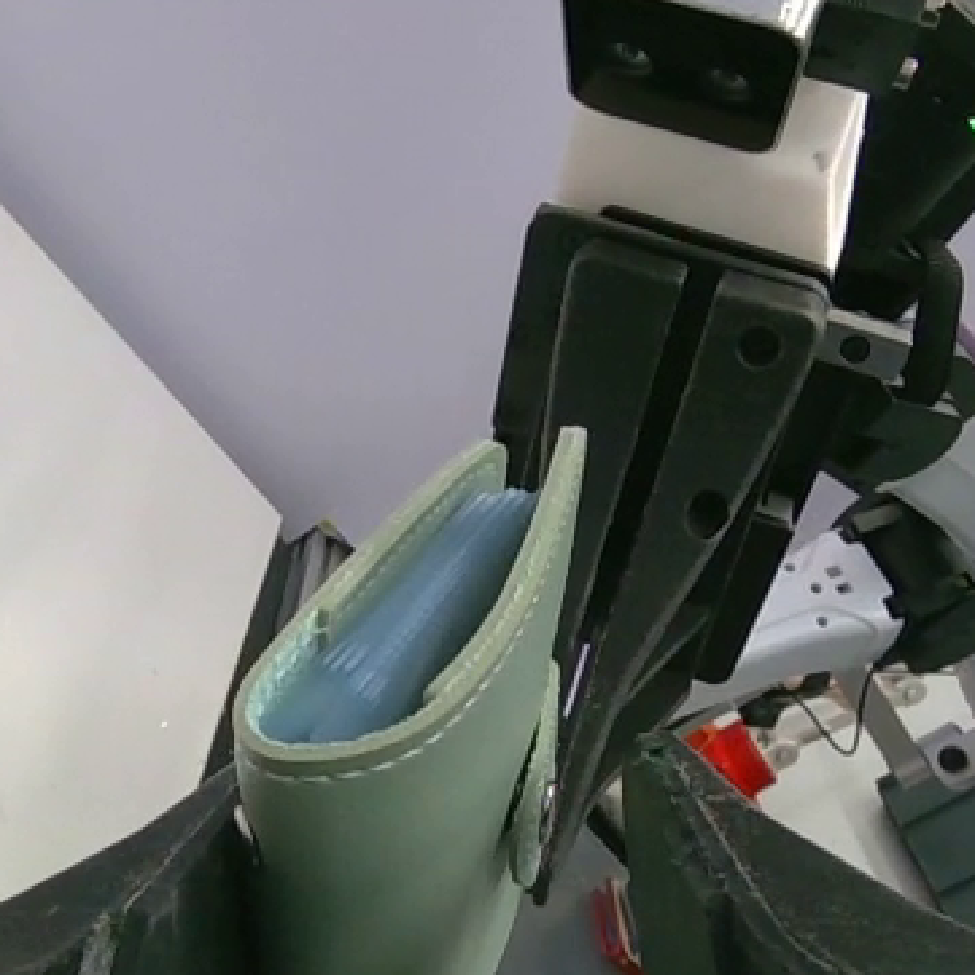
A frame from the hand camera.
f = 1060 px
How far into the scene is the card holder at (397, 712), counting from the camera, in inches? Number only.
4.4
